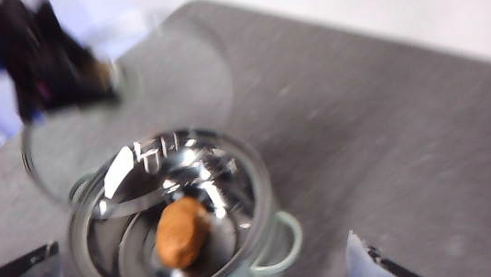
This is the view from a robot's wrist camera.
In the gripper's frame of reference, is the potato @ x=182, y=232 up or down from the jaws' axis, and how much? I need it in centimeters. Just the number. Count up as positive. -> -16.3
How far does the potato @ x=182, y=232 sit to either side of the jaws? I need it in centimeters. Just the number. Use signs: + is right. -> -2.8
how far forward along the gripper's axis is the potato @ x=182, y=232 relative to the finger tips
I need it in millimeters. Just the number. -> 302
